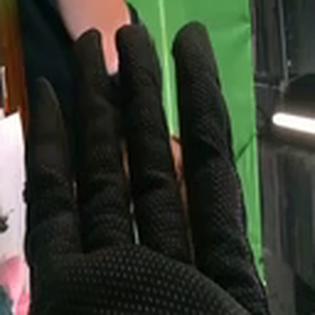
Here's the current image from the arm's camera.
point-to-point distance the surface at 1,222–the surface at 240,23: 1.32 m
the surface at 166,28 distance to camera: 1.34 m
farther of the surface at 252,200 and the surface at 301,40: the surface at 301,40
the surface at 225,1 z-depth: 1.38 m
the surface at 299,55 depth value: 2.12 m
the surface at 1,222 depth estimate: 0.31 m
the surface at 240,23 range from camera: 1.42 m
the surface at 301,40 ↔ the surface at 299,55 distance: 0.06 m
